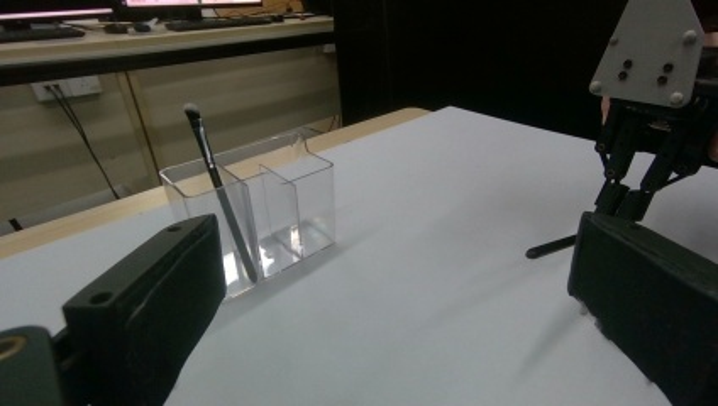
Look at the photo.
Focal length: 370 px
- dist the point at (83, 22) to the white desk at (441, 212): 1.767 m
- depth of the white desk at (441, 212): 0.417 m
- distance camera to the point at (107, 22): 1.519 m
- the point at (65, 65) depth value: 0.861 m
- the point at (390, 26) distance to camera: 1.489 m
